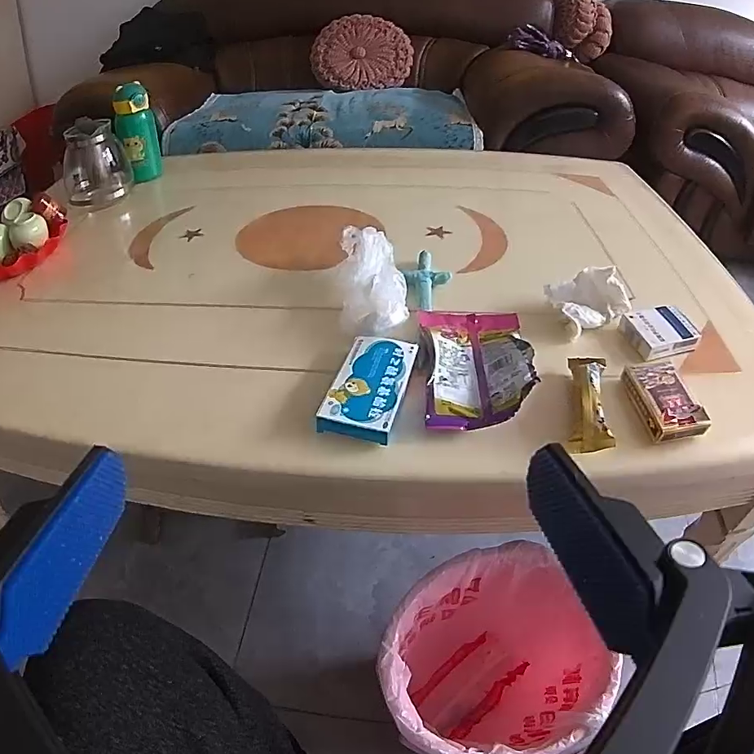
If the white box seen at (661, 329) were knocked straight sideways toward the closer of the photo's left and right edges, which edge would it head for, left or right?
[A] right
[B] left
A
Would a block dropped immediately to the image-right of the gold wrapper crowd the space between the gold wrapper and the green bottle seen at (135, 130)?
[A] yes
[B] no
B
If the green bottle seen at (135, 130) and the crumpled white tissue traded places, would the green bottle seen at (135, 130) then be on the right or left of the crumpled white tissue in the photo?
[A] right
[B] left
A
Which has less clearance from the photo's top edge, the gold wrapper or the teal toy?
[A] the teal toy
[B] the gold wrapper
A
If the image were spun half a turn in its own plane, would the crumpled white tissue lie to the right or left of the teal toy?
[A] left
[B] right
A
